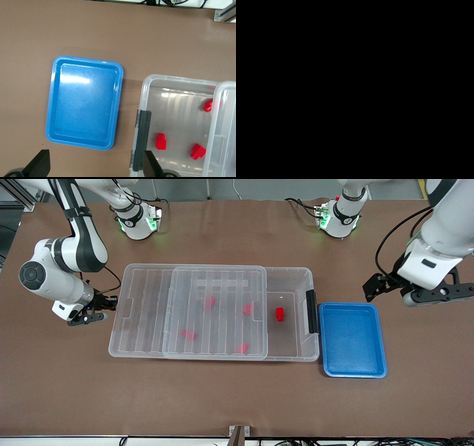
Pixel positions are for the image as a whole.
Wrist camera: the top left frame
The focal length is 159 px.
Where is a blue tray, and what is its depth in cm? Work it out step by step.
Position in the image: (84, 106)
Edge pixels: (78, 146), (89, 59)
Apparent size = √((89 - 78)² + (146 - 59)²) = 88 px
Real size ≈ 33.3 cm
Distance = focal length × real size / apparent size = 159 × 33.3 / 88 = 60.2 cm
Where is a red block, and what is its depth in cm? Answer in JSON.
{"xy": [161, 142], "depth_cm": 57.8}
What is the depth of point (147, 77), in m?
0.446
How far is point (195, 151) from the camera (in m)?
0.585
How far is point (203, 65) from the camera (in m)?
0.590
